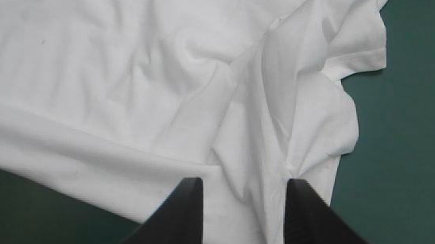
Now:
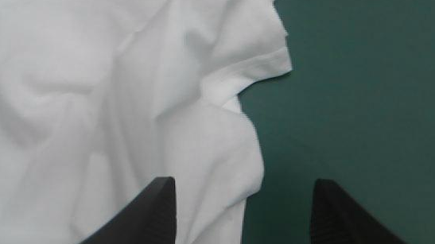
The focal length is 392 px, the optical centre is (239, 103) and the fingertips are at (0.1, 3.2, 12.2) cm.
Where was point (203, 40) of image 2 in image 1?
[331, 28]
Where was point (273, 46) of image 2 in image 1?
[376, 45]
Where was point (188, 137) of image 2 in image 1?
[308, 98]
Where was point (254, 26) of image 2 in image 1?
[364, 28]
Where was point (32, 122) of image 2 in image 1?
[190, 75]
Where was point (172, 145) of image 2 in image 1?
[298, 99]
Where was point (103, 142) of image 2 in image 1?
[242, 94]
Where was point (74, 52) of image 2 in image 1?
[222, 32]
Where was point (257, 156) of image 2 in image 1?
[354, 124]
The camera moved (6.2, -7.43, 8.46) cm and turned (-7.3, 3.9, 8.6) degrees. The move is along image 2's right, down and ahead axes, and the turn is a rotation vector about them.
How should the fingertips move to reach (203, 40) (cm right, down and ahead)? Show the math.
In image 1: (331, 28)
Lens distortion: small
Corrected for the turn = (331, 28) rotated by (7.3, -3.9, -8.6) degrees = (290, -35)
Disparity in x = 290 − 203 = 87 px
Pixels from centre = 290 − 239 = 51 px
Depth = (focal length × move right − pixels from centre × move ahead) ÷ disparity = (392 × 6.2 − 51 × 8.46) ÷ 87 = (2430.4 − 431.46) ÷ 87 = 1998.94 ÷ 87 = 23.0 cm
Right of the camera = (x − centre x) × depth ÷ focal length = (203 − 239) × 23.0 ÷ 392 = -2.1 cm
Down from the camera = (y − centre y) × depth ÷ focal length = (40 − 103) × 23.0 ÷ 392 = -3.7 cm
Offset = (right, down, depth) − fingertips = (-2.1, -3.7, 23.0) − (0.1, 3.2, 12.2) = (-2.2, -6.9, 10.8) cm
Between the fingers? no
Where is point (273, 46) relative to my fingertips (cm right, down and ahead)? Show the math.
In image 1: (376, 45)
Lens distortion: small
Corrected for the turn = (376, 45) rotated by (7.3, -3.9, -8.6) degrees = (336, -24)
Disparity in y = -24 − 46 = -70 px
Pixels from centre = -24 − 103 = -127 px
Depth = (focal length × move down − pixels from centre × move ahead) ÷ disparity = (392 × (-7.43) − (-127) × 8.46) ÷ (-70) = (-2912.56 − (-1074.42)) ÷ (-70) = -1838.14 ÷ (-70) = 26.3 cm
Right of the camera = (x − centre x) × depth ÷ focal length = (273 − 239) × 26.3 ÷ 392 = 2.3 cm
Down from the camera = (y − centre y) × depth ÷ focal length = (46 − 103) × 26.3 ÷ 392 = -3.8 cm
Offset = (right, down, depth) − fingertips = (2.3, -3.8, 26.3) − (0.1, 3.2, 12.2) = (2.2, -7.0, 14.1) cm
Between the fingers? no
